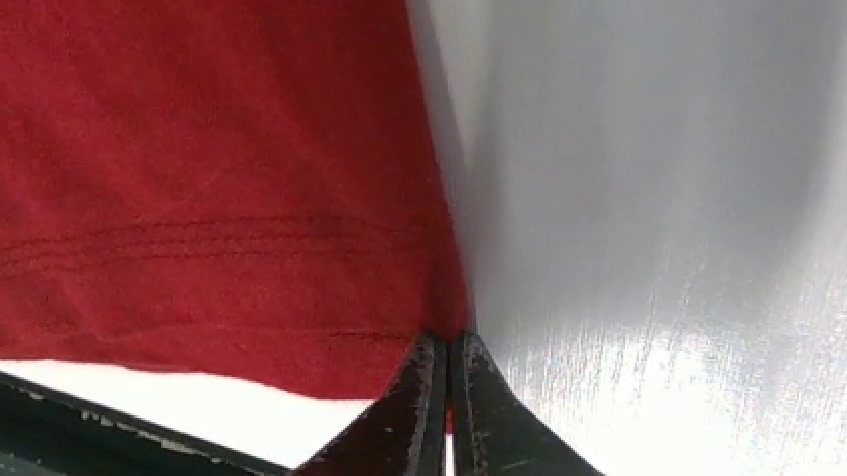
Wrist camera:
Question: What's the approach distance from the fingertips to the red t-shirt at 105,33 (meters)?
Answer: about 0.050m

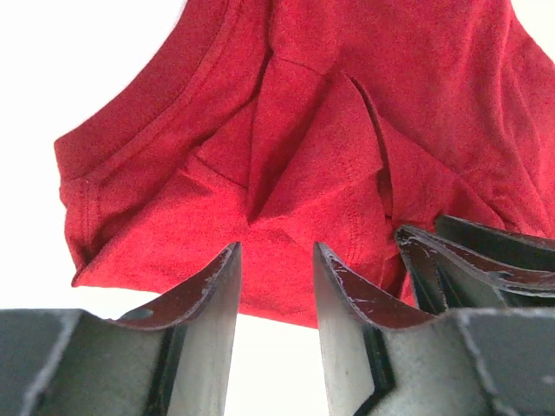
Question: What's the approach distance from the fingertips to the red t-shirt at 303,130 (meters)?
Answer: about 0.065m

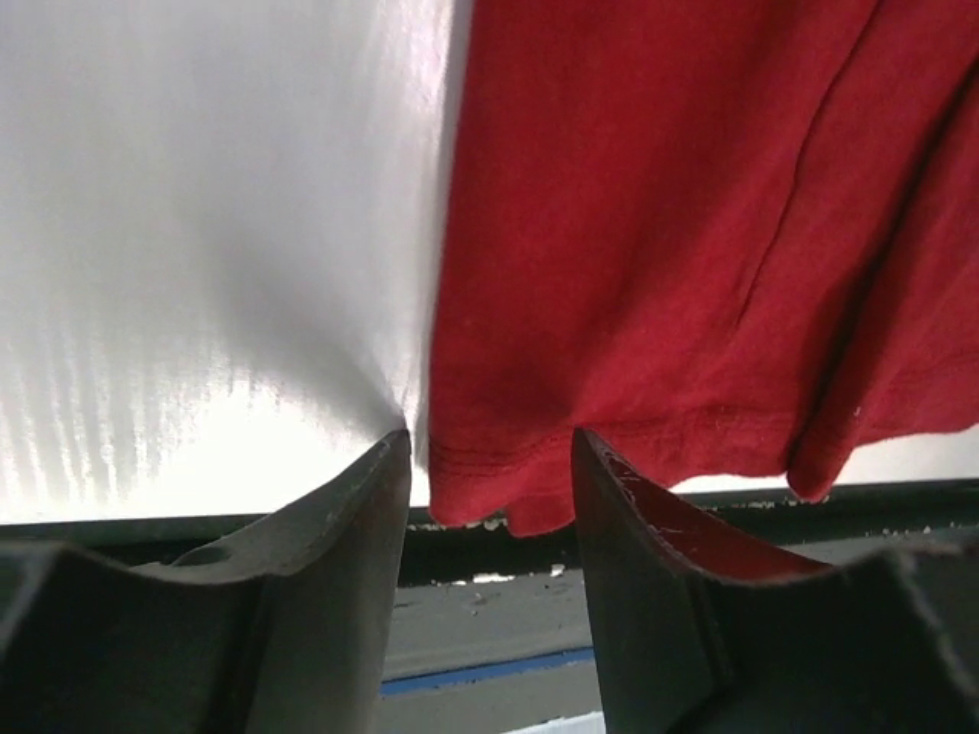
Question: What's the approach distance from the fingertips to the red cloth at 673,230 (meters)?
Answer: about 0.024m

